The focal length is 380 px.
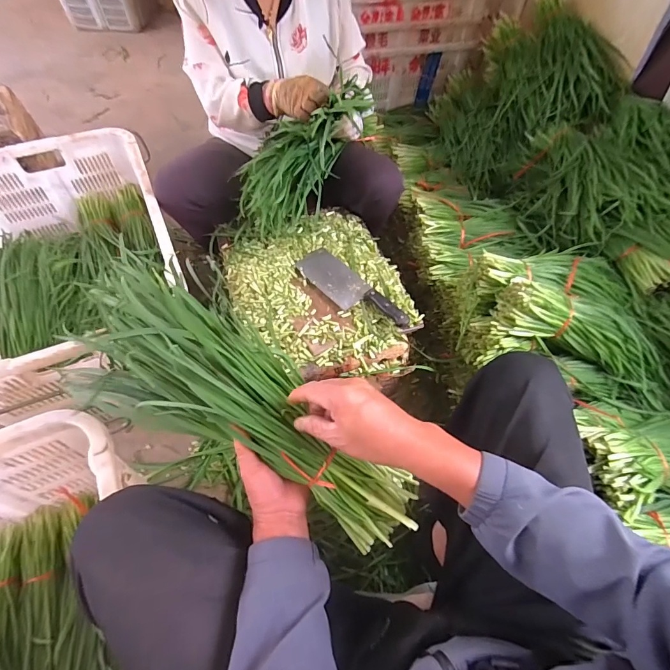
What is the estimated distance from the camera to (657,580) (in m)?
0.298

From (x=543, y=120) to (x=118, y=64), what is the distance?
2029 mm

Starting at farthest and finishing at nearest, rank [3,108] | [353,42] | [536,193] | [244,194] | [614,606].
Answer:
[3,108]
[536,193]
[353,42]
[244,194]
[614,606]

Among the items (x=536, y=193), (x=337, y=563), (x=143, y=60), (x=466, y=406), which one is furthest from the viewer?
(x=143, y=60)

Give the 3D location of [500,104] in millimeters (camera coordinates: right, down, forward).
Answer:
(532, -740, 1228)

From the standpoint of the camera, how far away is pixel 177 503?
17.40 inches

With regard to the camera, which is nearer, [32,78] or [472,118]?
[472,118]

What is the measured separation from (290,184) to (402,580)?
0.859 metres

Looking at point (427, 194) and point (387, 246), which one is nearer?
point (427, 194)

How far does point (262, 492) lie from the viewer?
0.457 m

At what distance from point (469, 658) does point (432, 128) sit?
1458mm

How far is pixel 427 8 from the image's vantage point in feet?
4.071

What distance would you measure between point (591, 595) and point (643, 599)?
4.0 cm

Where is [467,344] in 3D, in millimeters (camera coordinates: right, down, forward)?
(280, 21, 809)

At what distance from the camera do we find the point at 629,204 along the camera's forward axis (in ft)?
2.851

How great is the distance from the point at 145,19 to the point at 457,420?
2.591 meters

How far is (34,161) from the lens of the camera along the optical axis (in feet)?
4.099

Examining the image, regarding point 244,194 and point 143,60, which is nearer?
point 244,194

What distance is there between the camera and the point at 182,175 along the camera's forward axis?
2.820ft

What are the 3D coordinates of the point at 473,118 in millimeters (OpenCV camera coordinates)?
(467, -729, 1288)

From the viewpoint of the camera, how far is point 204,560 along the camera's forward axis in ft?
1.365

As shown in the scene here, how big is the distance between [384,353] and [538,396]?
33.6 centimetres

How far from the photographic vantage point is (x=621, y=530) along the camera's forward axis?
12.83 inches
